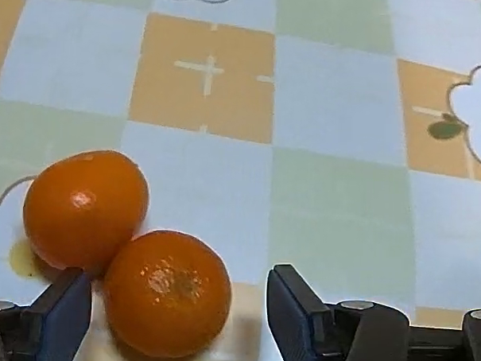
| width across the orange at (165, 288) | 37 mm |
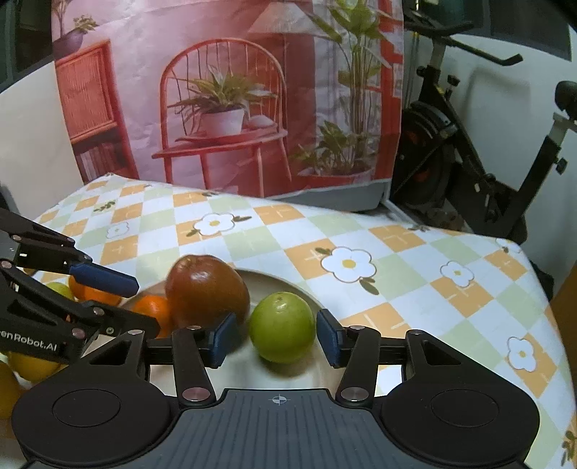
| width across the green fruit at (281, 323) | 43 mm |
